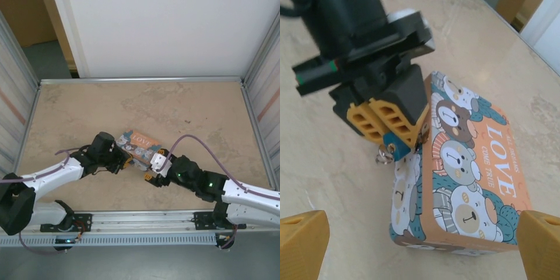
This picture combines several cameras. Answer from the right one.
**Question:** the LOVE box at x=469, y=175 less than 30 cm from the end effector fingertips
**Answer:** yes

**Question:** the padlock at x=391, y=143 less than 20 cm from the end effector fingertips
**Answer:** yes

